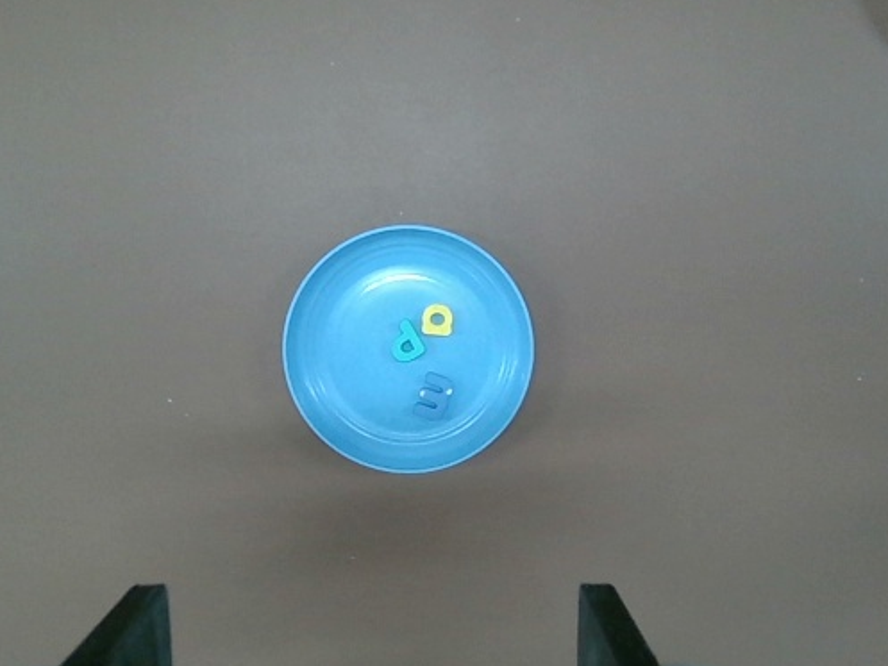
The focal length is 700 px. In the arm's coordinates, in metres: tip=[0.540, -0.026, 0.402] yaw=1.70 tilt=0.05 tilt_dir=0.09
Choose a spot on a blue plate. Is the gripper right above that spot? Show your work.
Blue plate: pixel (408, 334)
Where the gripper would land: (408, 346)
Gap right in the image ≈ -0.001 m
Gap up in the image ≈ 0.010 m
Image right, in the arm's axes = (cos(yaw), sin(yaw)) = (cos(1.70), sin(1.70)) = (-0.129, 0.992)
Image up, in the arm's axes = (-sin(yaw), cos(yaw)) = (-0.992, -0.129)
Move = gap right * image right + gap up * image up = -0.001 * (-0.129, 0.992) + 0.010 * (-0.992, -0.129) = (-0.010, -0.002) m
New position = tip + move = (0.540, -0.026) + (-0.010, -0.002) = (0.530, -0.028) m
Length of the move = sqrt((-0.010)^2 + (-0.002)^2) = 0.010 m
Lined up (within 0.02 m)? 0.010 < 0.02, so yes
